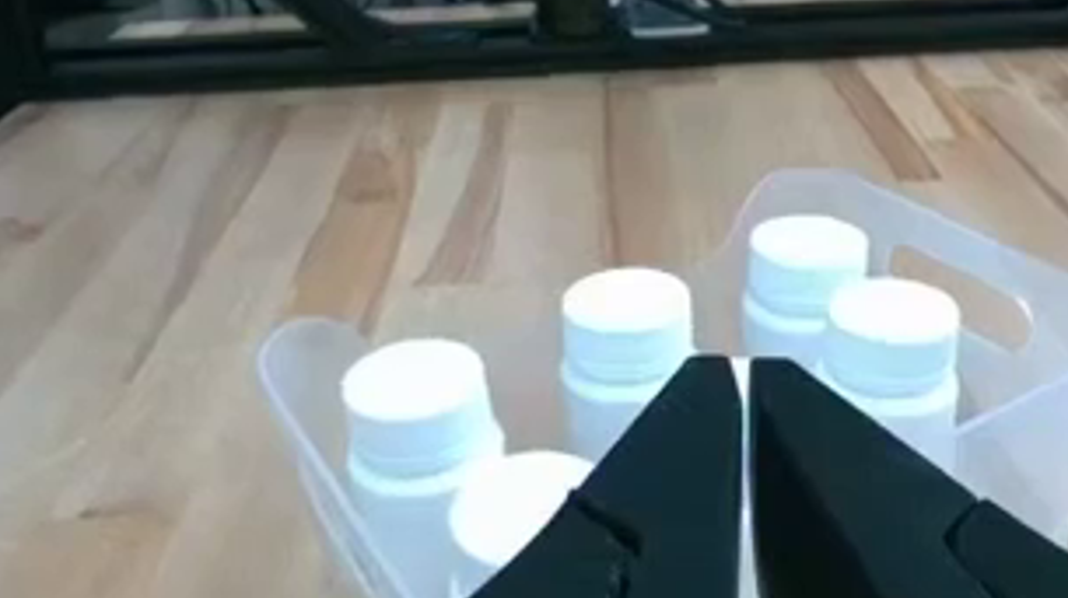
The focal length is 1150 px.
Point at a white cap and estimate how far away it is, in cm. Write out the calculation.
Pixel: (891, 319)
Opposite edges: (824, 337), (957, 337)
Size in the image = 957 - 824 = 133 px
Physical size ≈ 3.4 cm
Depth = focal length * physical size / size in the image = 1150 * 3.4 / 133 = 29.4 cm
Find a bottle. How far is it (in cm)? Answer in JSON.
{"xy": [628, 305], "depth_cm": 31.8}
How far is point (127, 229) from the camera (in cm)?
55.5
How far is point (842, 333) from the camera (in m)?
0.302
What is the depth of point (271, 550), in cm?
34.3
